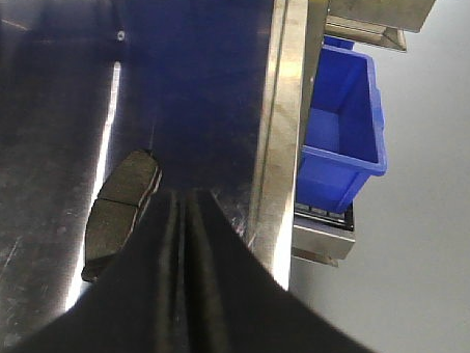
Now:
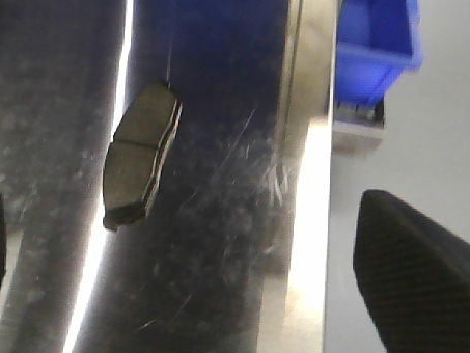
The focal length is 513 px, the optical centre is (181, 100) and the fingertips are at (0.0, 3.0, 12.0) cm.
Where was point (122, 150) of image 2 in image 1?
[105, 207]
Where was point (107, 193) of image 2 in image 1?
[89, 245]
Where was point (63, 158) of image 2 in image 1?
[49, 214]
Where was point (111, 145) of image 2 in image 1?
[95, 203]
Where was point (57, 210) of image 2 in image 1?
[40, 261]
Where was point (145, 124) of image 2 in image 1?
[128, 185]
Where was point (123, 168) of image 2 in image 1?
[105, 223]
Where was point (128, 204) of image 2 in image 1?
[107, 255]
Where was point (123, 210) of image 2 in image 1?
[103, 261]
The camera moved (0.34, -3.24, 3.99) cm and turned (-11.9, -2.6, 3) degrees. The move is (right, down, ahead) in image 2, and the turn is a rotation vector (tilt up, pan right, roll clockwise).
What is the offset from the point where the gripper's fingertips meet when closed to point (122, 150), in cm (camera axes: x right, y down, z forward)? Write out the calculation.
Same point in image 1: (105, 207)
Lens distortion: small
Corrected for the turn = (105, 207) rotated by (11.9, 2.6, -3) degrees = (133, 102)
Disparity in y = 102 - 150 = -48 px
Pixels from centre = 102 - 100 = 2 px
Depth = (focal length · move down - pixels from centre · move ahead) / disparity = (513 · (-3.24) - 2 · 3.99) / (-48) = (-1662.12 - 7.98) / (-48) = -1670.1 / (-48) = 34.8 cm
Right of the camera = (x - centre x) · depth / focal length = (122 - 181) · 34.8 / 513 = -4.0 cm
Down from the camera = (y - centre y) · depth / focal length = (150 - 100) · 34.8 / 513 = 3.4 cm
Offset = (right, down, depth) - fingertips = (-4.0, 3.4, 34.8) - (0.0, 3.0, 12.0) = (-4.0, 0.4, 22.8) cm
Between the fingers? no
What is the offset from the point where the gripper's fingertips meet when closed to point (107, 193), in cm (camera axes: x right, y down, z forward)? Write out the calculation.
Same point in image 1: (89, 245)
Lens distortion: small
Corrected for the turn = (89, 245) rotated by (11.9, 2.6, -3) degrees = (120, 138)
Disparity in y = 138 - 193 = -55 px
Pixels from centre = 138 - 100 = 38 px
Depth = (focal length · move down - pixels from centre · move ahead) / disparity = (513 · (-3.24) - 38 · 3.99) / (-55) = (-1662.12 - 151.62) / (-55) = -1813.74 / (-55) = 33.0 cm
Right of the camera = (x - centre x) · depth / focal length = (107 - 181) · 33.0 / 513 = -4.8 cm
Down from the camera = (y - centre y) · depth / focal length = (193 - 100) · 33.0 / 513 = 6.0 cm
Offset = (right, down, depth) - fingertips = (-4.8, 6.0, 33.0) - (0.0, 3.0, 12.0) = (-4.8, 3.0, 21.0) cm
Between the fingers? no
